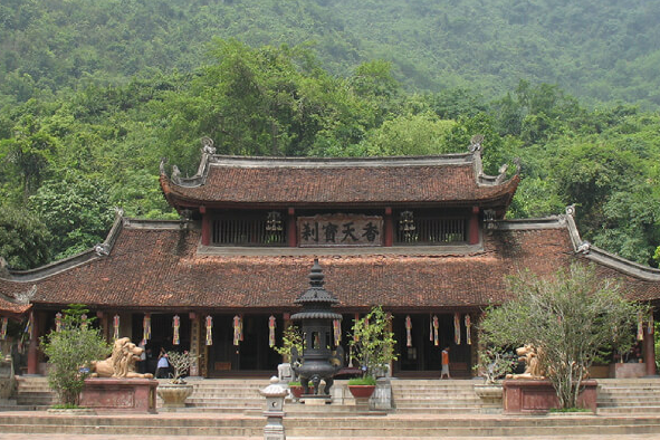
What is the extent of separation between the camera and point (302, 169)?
3467 centimetres

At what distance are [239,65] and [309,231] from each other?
19935mm

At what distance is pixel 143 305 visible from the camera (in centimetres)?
2953

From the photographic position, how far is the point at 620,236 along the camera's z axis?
4565cm

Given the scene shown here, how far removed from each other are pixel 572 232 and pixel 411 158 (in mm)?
6435

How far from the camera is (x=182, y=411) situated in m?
22.7

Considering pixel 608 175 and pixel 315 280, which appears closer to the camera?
pixel 315 280

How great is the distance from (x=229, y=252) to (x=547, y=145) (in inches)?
1423

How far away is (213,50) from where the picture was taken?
2141 inches

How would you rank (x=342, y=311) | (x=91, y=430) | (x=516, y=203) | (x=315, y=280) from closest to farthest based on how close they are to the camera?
(x=91, y=430)
(x=315, y=280)
(x=342, y=311)
(x=516, y=203)

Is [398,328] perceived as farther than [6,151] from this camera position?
No

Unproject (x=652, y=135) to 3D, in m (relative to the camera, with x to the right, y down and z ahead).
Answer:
(20.50, -5.36, 61.08)

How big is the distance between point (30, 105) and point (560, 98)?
40655 millimetres

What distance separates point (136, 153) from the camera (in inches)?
2256

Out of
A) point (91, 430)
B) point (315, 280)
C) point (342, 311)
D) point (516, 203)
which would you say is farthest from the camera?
point (516, 203)

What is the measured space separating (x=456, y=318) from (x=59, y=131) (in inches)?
1504

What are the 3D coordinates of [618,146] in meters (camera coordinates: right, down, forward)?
(17.43, -4.43, 58.24)

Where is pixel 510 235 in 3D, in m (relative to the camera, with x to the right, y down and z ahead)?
(6.18, 0.51, 32.98)

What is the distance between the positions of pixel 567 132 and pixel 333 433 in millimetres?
51549

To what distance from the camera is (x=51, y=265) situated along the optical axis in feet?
102

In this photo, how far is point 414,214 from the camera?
1300 inches

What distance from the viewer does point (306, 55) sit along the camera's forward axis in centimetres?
5872
